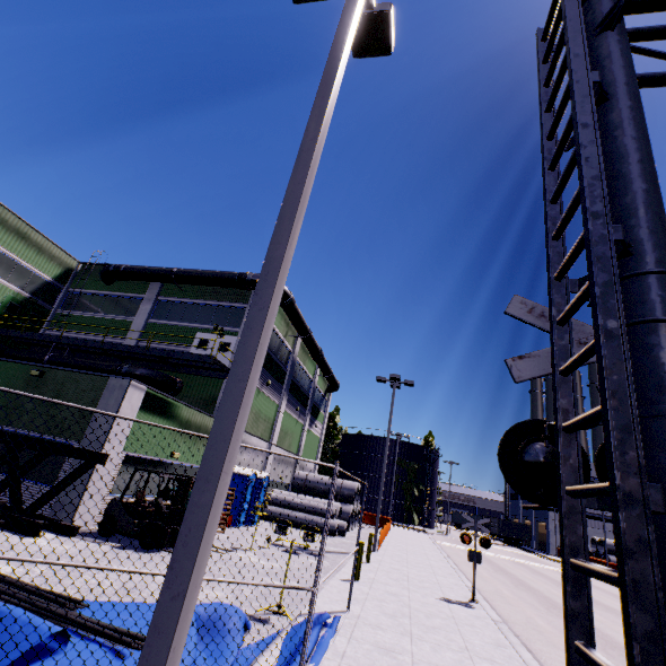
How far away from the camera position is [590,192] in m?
2.89

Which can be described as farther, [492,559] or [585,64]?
[492,559]

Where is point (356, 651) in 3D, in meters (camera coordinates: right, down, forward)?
(0.42, 6.03, 6.78)

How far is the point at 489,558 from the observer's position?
32.5 metres

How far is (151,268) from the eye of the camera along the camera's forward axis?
24.6 m

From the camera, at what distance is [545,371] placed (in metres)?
3.29

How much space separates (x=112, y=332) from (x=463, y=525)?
2420 cm

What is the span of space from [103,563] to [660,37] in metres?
14.6

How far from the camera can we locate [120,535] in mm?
12315

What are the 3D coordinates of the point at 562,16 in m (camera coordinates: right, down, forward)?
(2.47, -3.41, 3.95)

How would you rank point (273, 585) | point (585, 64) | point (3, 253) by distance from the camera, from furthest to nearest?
point (3, 253) > point (273, 585) > point (585, 64)

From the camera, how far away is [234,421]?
2.59 m

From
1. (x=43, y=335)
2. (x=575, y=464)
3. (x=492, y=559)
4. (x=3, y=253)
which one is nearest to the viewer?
(x=575, y=464)

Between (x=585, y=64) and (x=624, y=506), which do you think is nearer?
(x=624, y=506)

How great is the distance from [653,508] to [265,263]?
3.05m

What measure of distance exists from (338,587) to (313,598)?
24.8ft

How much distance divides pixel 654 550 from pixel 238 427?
2.51 meters

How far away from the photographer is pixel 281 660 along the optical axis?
5.79m

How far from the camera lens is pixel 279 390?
28501mm

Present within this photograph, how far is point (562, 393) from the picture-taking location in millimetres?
3028

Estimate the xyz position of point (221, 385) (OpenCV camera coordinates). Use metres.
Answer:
(-6.73, 3.17, 21.64)

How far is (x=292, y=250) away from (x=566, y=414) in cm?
271

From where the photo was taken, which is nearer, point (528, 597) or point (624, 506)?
point (624, 506)
